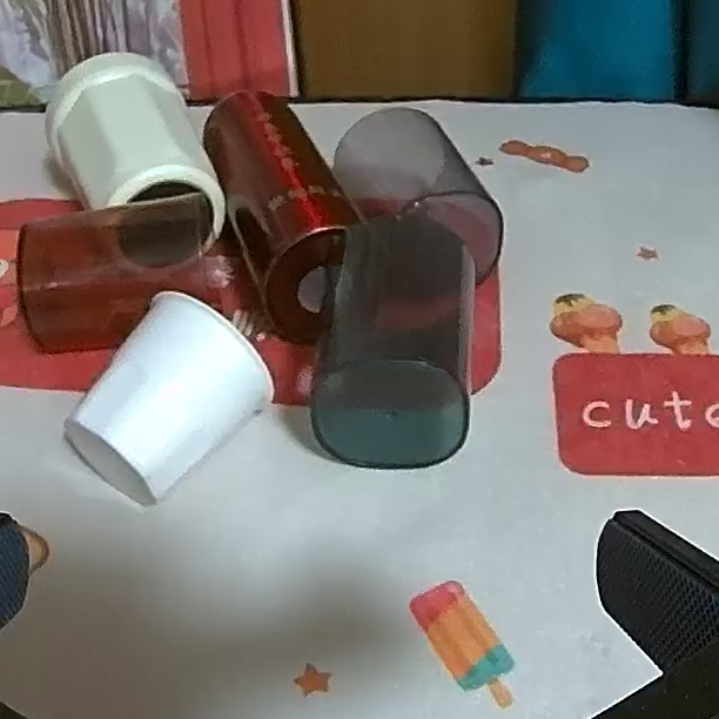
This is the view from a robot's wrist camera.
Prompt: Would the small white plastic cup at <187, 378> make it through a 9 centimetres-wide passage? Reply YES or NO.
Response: YES

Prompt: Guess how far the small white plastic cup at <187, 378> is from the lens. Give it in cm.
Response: Roughly 33.1 centimetres from the viewpoint.

